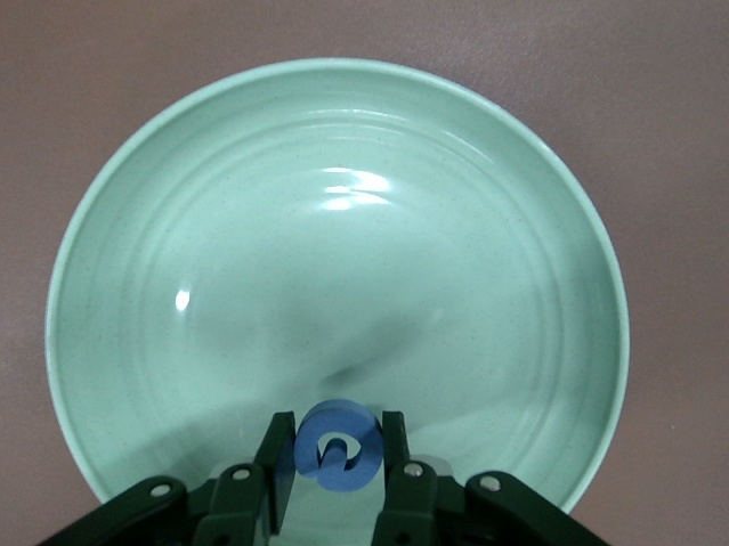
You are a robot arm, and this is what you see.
Depth reading at the spot at pixel (202, 461)? around 17.7 centimeters
The spot at pixel (459, 351) — depth? around 17.1 centimeters
I'd like the distance from the camera to the spot at pixel (158, 176). around 15.2 centimeters
Work out how far the spot at pixel (691, 361) is from the camera's viewpoint. around 17.5 centimeters
How far is the spot at pixel (118, 306) from where the picture was taken? around 16.4 centimeters
Checking: how far is the spot at pixel (29, 22) from my camera right now? around 15.9 centimeters
